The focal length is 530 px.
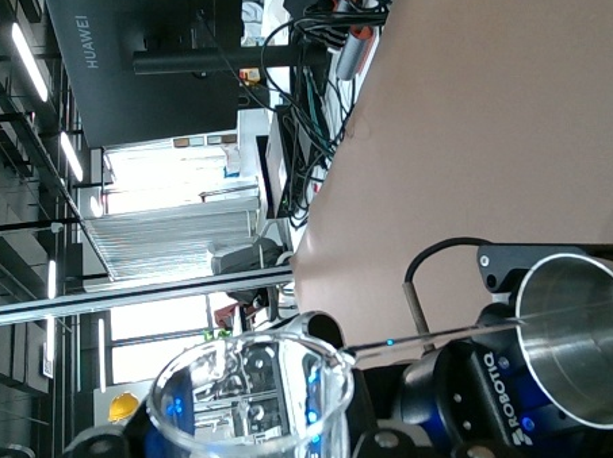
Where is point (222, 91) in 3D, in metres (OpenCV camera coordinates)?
(-0.167, -0.275, 1.027)

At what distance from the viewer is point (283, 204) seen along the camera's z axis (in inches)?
48.59

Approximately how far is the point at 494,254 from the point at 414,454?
0.16m

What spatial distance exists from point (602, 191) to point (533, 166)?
0.219ft

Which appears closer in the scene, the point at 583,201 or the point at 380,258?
the point at 583,201

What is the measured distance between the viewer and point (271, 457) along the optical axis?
115 mm

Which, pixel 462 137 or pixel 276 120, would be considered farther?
pixel 276 120

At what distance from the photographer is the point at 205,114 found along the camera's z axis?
1069mm

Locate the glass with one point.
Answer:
(255, 408)

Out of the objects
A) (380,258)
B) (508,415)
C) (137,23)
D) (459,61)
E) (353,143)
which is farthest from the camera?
(137,23)

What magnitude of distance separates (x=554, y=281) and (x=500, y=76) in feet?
0.85

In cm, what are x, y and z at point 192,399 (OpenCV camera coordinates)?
(-3.2, 4.7, 14.8)

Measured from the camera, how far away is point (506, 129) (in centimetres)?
41.7

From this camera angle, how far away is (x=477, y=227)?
18.96 inches

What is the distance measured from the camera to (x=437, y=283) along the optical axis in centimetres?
57.5

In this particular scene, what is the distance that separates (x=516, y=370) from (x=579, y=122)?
0.650 ft

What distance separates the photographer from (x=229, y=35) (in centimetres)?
91.9

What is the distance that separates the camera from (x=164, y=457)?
0.429 feet
